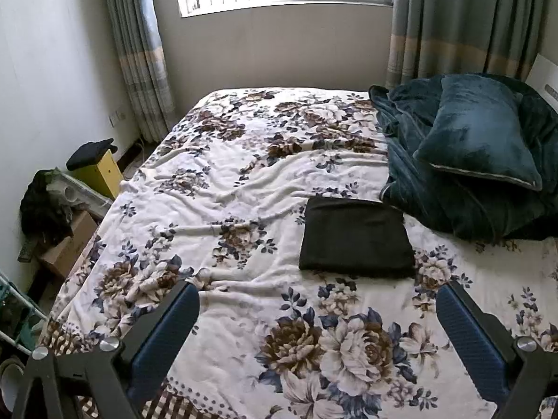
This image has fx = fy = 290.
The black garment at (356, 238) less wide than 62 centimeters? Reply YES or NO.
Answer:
YES
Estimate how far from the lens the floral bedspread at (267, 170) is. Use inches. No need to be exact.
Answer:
around 40 inches
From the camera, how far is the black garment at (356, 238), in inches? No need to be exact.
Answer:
around 31 inches
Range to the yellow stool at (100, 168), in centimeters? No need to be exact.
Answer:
around 133 centimeters
